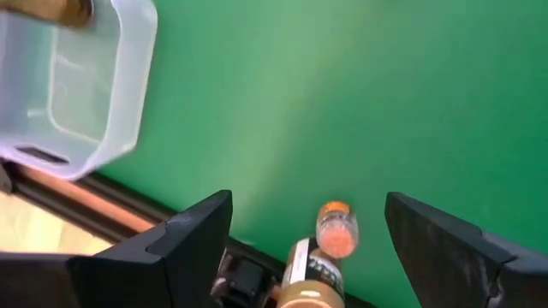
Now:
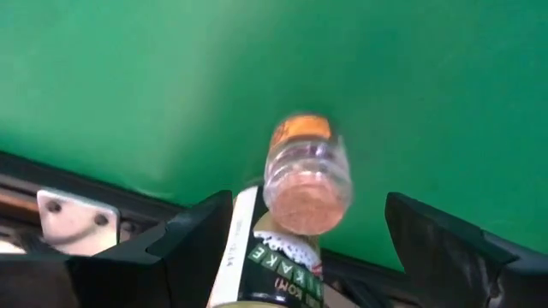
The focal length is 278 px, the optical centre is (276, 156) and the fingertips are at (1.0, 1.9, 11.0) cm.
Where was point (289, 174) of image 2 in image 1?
[328, 226]
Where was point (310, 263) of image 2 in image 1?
[337, 274]
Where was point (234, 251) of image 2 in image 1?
[299, 264]
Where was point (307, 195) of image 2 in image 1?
[337, 236]
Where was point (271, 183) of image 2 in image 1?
[320, 230]
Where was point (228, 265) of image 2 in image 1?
[297, 270]
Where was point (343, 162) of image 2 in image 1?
[355, 224]
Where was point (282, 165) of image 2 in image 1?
[325, 222]
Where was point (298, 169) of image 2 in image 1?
[333, 224]
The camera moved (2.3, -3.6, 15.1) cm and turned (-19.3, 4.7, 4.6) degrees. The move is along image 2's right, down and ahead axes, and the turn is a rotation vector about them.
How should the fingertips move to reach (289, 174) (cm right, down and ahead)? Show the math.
Match in image 1: (328, 226)
Lens distortion: small
Without the rotation = (328, 226) rotated by (19.3, -4.7, -4.6) degrees = (305, 127)
Shift in y = 127 - 174 = -47 px
Pixels from centre = 127 - 156 = -29 px
Depth = (focal length * move down - pixels from centre * move ahead) / shift = (278 * (-3.6) - (-29) * 15.1) / (-47) = (-1000.8 - (-437.9)) / (-47) = -562.9 / (-47) = 12.0 cm
Right of the camera = (x - centre x) * depth / focal length = (289 - 276) * 12.0 / 278 = 0.6 cm
Down from the camera = (y - centre y) * depth / focal length = (174 - 156) * 12.0 / 278 = 0.8 cm
Offset = (right, down, depth) - fingertips = (0.6, 0.8, 12.0) - (1.0, 1.9, 11.0) = (-0.4, -1.1, 1.0) cm
Would closing now pinch that exact spot? maybe
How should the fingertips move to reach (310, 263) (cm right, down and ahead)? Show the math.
Match in image 1: (337, 274)
Lens distortion: small
Without the rotation = (337, 274) rotated by (19.3, -4.7, -4.6) degrees = (314, 169)
Shift in y = 169 - 263 = -94 px
Pixels from centre = 169 - 156 = 13 px
Depth = (focal length * move down - pixels from centre * move ahead) / shift = (278 * (-3.6) - 13 * 15.1) / (-94) = (-1000.8 - 196.3) / (-94) = -1197.1 / (-94) = 12.7 cm
Right of the camera = (x - centre x) * depth / focal length = (310 - 276) * 12.7 / 278 = 1.6 cm
Down from the camera = (y - centre y) * depth / focal length = (263 - 156) * 12.7 / 278 = 4.9 cm
Offset = (right, down, depth) - fingertips = (1.6, 4.9, 12.7) - (1.0, 1.9, 11.0) = (0.6, 3.0, 1.7) cm
Would closing now pinch that exact spot? no
